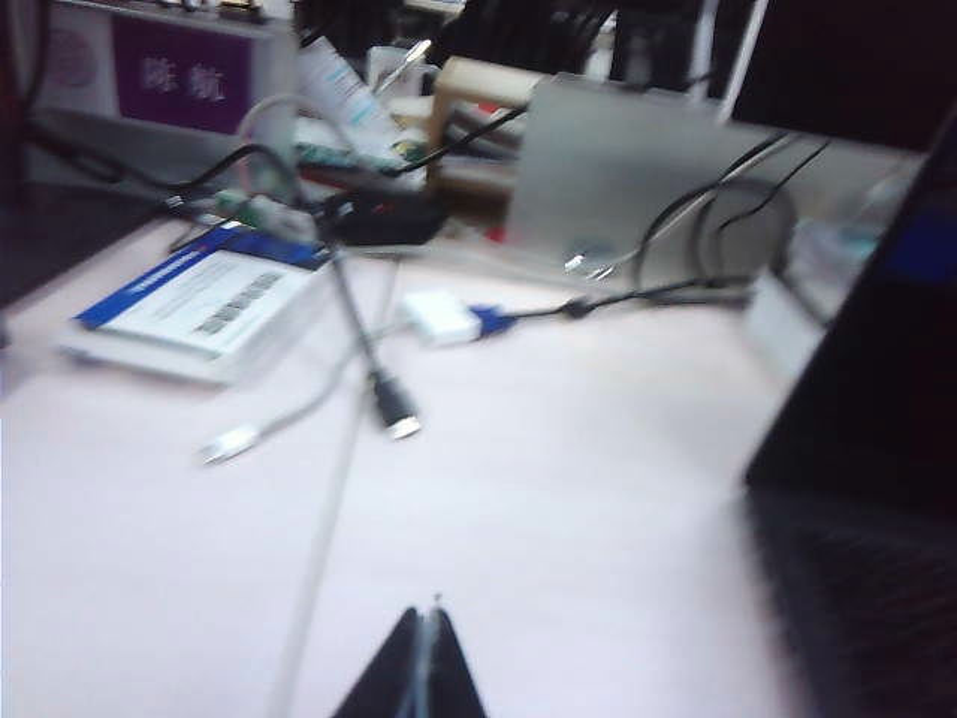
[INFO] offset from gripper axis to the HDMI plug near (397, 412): 0.048 m to the left, 0.137 m down
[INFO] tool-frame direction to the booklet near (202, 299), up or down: down
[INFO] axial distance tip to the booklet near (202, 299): 0.338 m
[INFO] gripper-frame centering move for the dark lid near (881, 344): 0.200 m to the right, 0.077 m down
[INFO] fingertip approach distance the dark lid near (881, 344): 0.236 m
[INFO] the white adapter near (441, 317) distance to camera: 0.496 m
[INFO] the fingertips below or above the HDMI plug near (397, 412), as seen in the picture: below
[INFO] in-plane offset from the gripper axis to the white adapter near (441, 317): 0.031 m to the left, 0.133 m down
